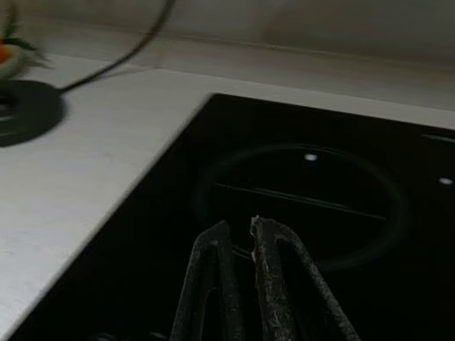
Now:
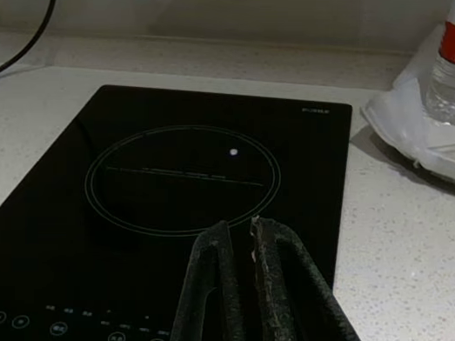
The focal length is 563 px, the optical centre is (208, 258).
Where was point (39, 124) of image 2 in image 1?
[146, 130]
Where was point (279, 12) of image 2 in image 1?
[409, 28]
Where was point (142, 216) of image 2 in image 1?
[253, 241]
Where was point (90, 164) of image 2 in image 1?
[198, 179]
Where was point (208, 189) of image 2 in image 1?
[324, 217]
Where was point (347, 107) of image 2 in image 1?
out of view
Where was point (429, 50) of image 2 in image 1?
out of view
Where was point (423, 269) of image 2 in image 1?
out of view
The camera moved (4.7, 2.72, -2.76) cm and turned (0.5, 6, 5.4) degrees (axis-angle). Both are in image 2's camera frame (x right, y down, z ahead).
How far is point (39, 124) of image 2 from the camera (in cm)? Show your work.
Match in image 1: (146, 130)
Lens distortion: small
Corrected for the turn = (146, 130) rotated by (-0.5, -6, -5.4) degrees = (74, 142)
Disparity in x = 74 − 39 = 35 px
Pixels from centre = 74 − 208 = -134 px
Depth = (focal length × move right − pixels from centre × move ahead) / disparity = (563 × 4.7 − (-134) × (-2.76)) / 35 = (2646.1 − 369.84) / 35 = 2276.26 / 35 = 65.0 cm
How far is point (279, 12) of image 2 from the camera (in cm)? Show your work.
Match in image 1: (409, 28)
Lens distortion: small
Corrected for the turn = (409, 28) rotated by (-0.5, -6, -5.4) degrees = (323, 26)
Disparity in x = 323 − 279 = 44 px
Pixels from centre = 323 − 208 = 115 px
Depth = (focal length × move right − pixels from centre × move ahead) / disparity = (563 × 4.7 − 115 × (-2.76)) / 44 = (2646.1 − (-317.4)) / 44 = 2963.5 / 44 = 67.4 cm
